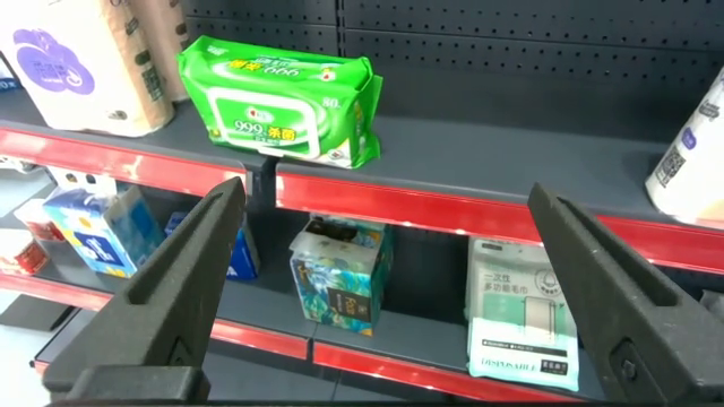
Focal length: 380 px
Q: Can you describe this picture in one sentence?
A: A gripper's two dark fingers reach toward dark store-style shelves with red edges, which hold packaged goods such as wipes, tissue boxes and a pouch of disposable items.
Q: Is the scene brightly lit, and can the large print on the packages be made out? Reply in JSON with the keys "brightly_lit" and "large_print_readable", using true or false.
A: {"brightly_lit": true, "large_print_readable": true}
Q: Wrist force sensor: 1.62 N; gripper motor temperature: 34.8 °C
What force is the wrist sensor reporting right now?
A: The wrist force sensor is reporting 1.62 N.
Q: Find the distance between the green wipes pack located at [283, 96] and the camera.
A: 13.8 inches
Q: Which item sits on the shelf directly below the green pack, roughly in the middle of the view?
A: A teal patterned box
